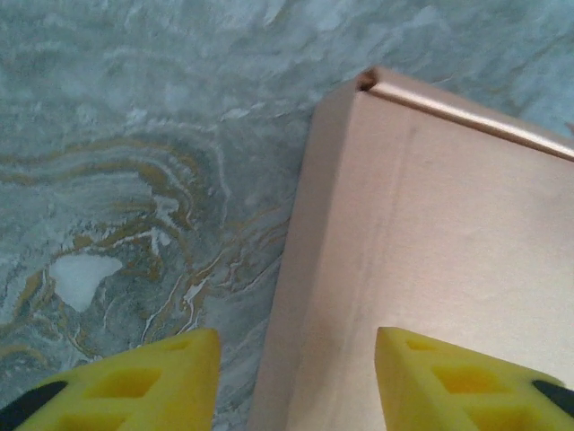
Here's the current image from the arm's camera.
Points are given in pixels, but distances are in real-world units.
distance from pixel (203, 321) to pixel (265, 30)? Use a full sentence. Measured point to point, pixel (203, 321) and pixel (265, 30) are 10.9 cm apart.
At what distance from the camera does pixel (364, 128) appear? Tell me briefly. The z-distance from the camera to pixel (364, 128) is 9.8 cm.
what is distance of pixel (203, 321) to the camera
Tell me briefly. The camera sees pixel (203, 321) at a depth of 13.1 cm.
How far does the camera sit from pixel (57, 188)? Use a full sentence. From the viewpoint of this photo, pixel (57, 188) is 11.3 cm away.
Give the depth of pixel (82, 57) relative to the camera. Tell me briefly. Measured from the camera, pixel (82, 57) is 11.1 cm away.
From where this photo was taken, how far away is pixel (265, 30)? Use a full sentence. From the viewpoint of this photo, pixel (265, 30) is 12.6 cm away.
